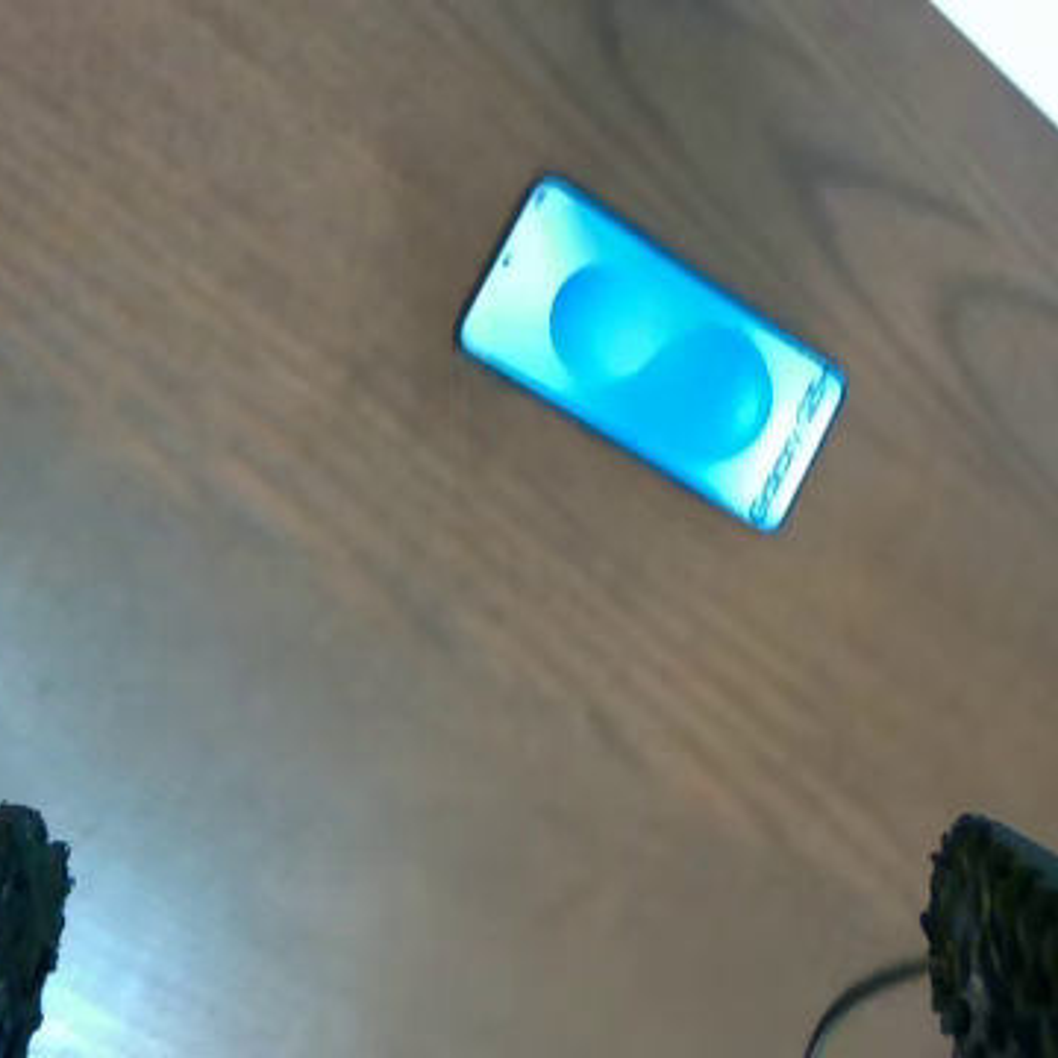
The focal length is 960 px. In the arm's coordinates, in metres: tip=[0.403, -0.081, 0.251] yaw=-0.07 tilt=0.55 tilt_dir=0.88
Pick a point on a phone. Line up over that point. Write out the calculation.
Phone: pixel (598, 321)
Going straight down, the gripper lands at: (257, 610)
Offset right in the picture ≈ 0.123 m
Offset up in the picture ≈ 0.107 m
Picture right, in the arm's axes = (cos(yaw), sin(yaw)) = (cos(-0.07), sin(-0.07)) = (0.998, -0.070)
Picture up, in the arm's axes = (-sin(yaw), cos(yaw)) = (0.070, 0.998)
Move = offset right × picture right + offset up × picture up = 0.123 × (0.998, -0.070) + 0.107 × (0.070, 0.998) = (0.130, 0.098) m
New position = tip + move = (0.403, -0.081) + (0.130, 0.098) = (0.533, 0.017) m
Length of the move = √(0.130² + 0.098²) = 0.163 m
Lined up before the move (within 0.02 m)? 0.163 ≥ 0.02, so no
